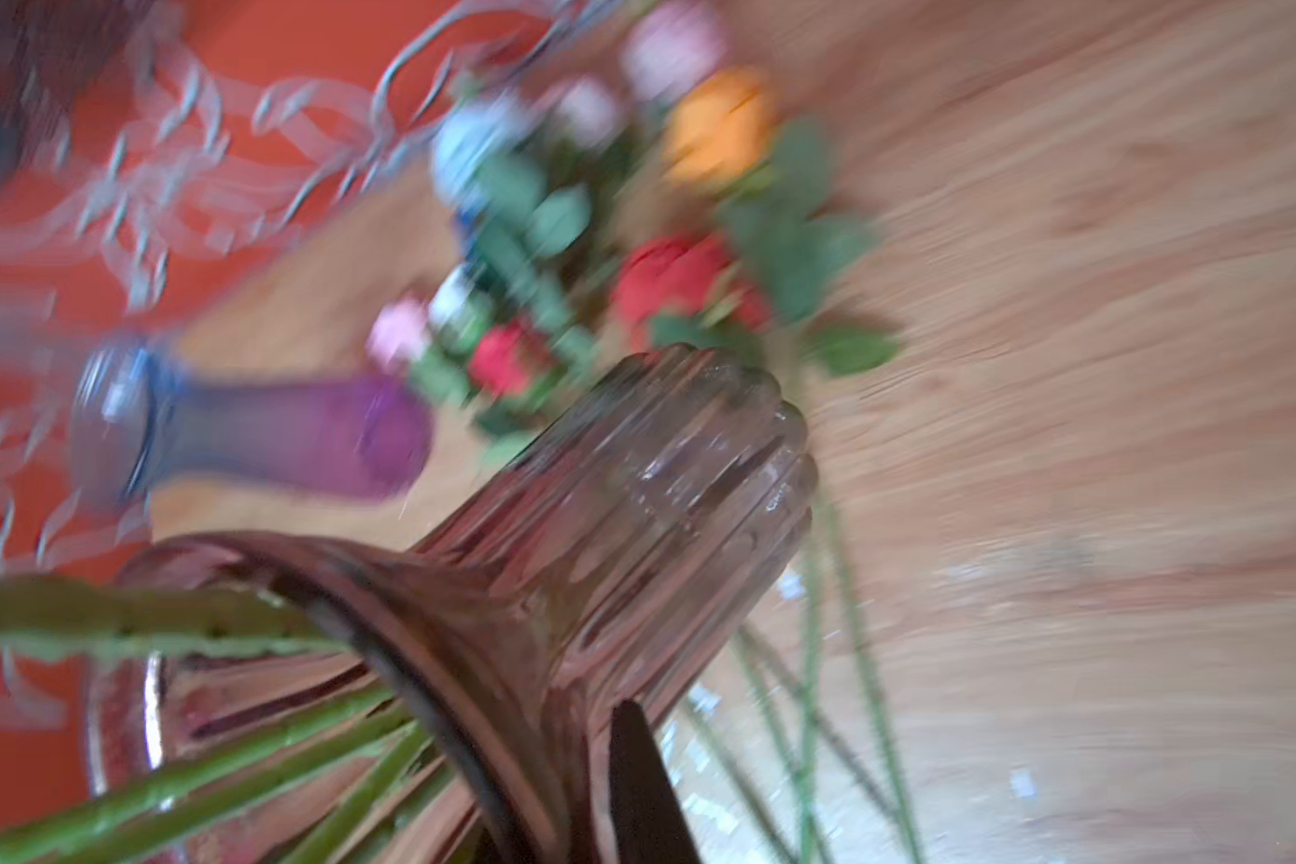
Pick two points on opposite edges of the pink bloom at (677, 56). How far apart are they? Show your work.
Actual size ≈ 5.3 cm
Endpoints: (647, 14), (698, 85)
Size in the image = sqrt((698 - 647)^2 + (85 - 14)^2) = 87 px
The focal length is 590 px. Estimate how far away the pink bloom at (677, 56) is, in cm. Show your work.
Distance from the camera = focal length * actual size / size in the image = 590 * 5.3 / 87 = 35.9 cm
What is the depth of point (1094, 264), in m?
0.296
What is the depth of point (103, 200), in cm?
55.9
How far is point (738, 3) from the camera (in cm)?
40.9
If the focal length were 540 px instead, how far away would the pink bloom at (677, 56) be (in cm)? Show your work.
Distance from the camera = focal length * actual size / size in the image = 540 * 5.3 / 87 = 32.9 cm
